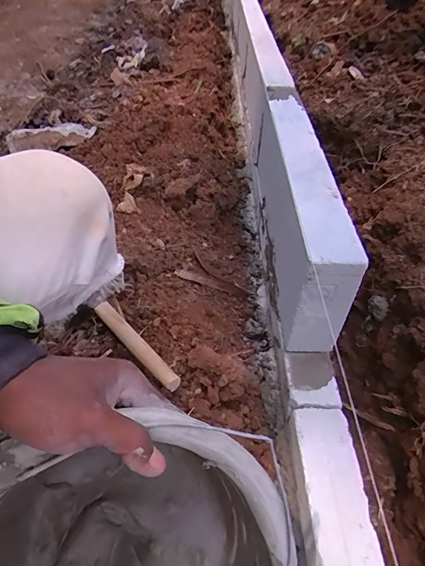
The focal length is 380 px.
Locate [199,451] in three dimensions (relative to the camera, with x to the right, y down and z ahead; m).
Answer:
(-0.010, 0.124, 0.281)

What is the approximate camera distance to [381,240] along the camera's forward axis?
0.739 metres

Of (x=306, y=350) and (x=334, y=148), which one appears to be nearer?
(x=306, y=350)

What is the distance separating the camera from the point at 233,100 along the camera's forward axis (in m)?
1.690

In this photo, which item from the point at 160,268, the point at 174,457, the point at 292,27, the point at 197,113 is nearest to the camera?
the point at 174,457

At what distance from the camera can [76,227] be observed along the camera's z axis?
0.338 meters

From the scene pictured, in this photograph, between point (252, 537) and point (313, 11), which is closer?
point (252, 537)

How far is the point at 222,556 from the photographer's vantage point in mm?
350

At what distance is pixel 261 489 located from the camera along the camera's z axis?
0.937 ft

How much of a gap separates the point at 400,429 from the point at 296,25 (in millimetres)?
1996

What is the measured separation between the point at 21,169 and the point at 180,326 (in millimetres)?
374

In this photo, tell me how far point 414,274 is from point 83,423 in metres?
0.552

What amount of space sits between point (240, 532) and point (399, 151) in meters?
0.823

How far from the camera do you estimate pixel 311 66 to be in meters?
1.421

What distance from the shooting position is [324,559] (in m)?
0.431

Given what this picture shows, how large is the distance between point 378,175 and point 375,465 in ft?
1.929

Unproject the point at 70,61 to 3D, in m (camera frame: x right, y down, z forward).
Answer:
(-0.843, -1.316, 2.262)

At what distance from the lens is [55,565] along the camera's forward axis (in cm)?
33.4

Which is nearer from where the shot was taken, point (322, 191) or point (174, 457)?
point (174, 457)

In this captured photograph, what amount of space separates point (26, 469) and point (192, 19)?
2.792 meters

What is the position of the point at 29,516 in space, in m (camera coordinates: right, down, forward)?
(-0.163, 0.208, 0.340)

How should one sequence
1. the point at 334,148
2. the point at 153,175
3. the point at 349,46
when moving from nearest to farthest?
1. the point at 153,175
2. the point at 334,148
3. the point at 349,46

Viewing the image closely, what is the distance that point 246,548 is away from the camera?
0.329m
